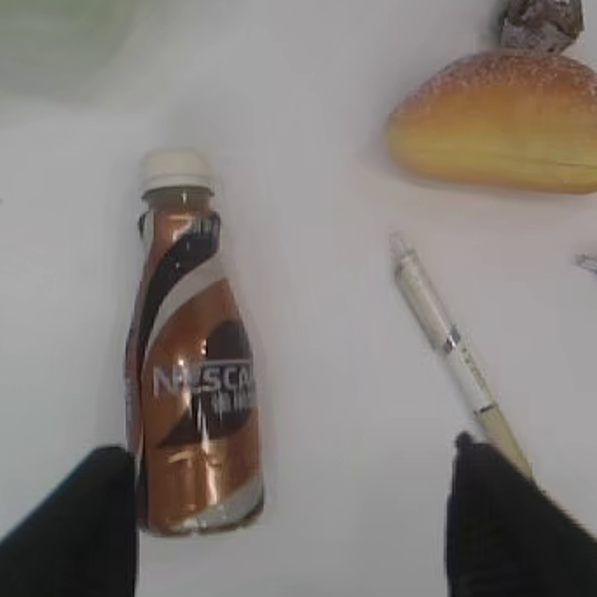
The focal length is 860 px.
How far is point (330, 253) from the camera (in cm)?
42.4
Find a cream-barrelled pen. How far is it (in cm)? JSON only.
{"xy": [411, 278], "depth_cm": 41.7}
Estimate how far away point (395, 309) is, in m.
0.42
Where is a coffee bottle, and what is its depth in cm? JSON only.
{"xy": [191, 365], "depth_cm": 35.7}
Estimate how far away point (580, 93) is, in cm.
38.0
